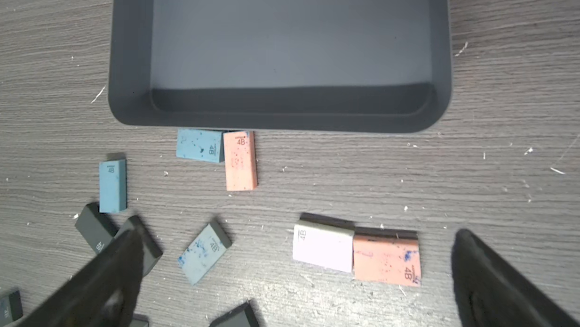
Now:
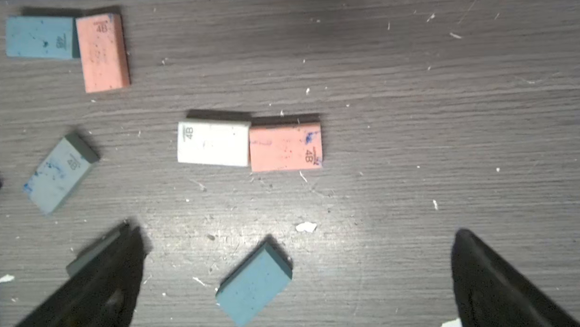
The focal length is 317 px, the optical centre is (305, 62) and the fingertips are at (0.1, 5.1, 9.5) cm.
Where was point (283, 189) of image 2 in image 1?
[383, 299]
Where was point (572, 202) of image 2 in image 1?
out of view
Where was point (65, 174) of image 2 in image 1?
[208, 254]
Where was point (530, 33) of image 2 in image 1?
out of view
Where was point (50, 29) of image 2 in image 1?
[206, 139]
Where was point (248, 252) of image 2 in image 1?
out of view
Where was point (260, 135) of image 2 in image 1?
[363, 246]
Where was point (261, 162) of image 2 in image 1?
[364, 272]
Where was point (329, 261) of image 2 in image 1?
out of view
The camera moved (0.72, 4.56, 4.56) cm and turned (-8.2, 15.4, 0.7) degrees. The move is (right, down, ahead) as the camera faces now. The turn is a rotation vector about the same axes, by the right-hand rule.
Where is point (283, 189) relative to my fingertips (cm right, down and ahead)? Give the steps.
Match in image 1: (383, 299)
Lens distortion: small, but non-square pixels can throw off triangulation
Estimated depth ≈ 20.3 cm
Right of the camera ≈ -1.4 cm
Down from the camera ≈ 7.6 cm
Offset = (right, down, depth) − fingertips = (-1.4, 7.6, 20.3) − (0.1, 5.1, 9.5) = (-1.5, 2.5, 10.8) cm
Between the fingers? no
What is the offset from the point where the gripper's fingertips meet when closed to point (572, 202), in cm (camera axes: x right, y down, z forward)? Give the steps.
Match in image 1: out of view, so can't triangulate
Estimated depth ≈ 18.9 cm
Right of the camera ≈ 16.0 cm
Down from the camera ≈ 7.8 cm
Offset = (right, down, depth) − fingertips = (16.0, 7.8, 18.9) − (0.1, 5.1, 9.5) = (15.9, 2.7, 9.4) cm
Between the fingers? no
